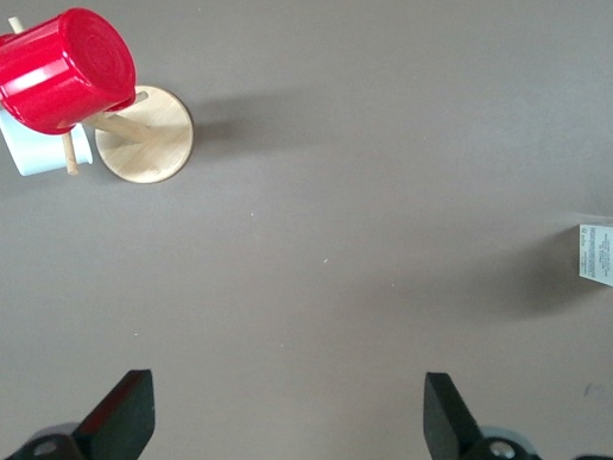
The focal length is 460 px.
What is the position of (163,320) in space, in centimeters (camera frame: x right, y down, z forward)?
(-19.3, 12.2, 62.5)

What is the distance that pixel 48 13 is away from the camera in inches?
23.40

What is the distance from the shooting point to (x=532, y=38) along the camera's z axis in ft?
1.913

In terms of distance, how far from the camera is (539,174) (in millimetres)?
597

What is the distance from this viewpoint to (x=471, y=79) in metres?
0.589

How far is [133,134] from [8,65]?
23.9 centimetres

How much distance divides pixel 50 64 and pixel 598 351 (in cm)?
70.1

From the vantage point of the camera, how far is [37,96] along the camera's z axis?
315 millimetres

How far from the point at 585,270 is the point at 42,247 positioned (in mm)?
720

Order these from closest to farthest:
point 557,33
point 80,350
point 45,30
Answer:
point 45,30 < point 557,33 < point 80,350

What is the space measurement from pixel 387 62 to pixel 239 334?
1.341ft

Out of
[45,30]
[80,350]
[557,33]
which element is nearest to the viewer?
[45,30]

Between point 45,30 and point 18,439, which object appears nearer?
point 45,30

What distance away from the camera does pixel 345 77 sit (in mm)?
593

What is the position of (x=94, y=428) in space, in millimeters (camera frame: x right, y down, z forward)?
(-54, 50, 117)

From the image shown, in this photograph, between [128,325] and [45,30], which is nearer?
[45,30]

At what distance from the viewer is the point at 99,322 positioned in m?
0.627

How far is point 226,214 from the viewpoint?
24.05 inches

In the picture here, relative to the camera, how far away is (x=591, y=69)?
0.584 m

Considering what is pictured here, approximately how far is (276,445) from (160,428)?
160mm

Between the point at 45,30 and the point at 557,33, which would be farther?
the point at 557,33

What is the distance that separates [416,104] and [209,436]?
0.528 meters

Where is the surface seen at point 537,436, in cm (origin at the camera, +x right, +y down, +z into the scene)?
(31.9, 28.5, 62.5)
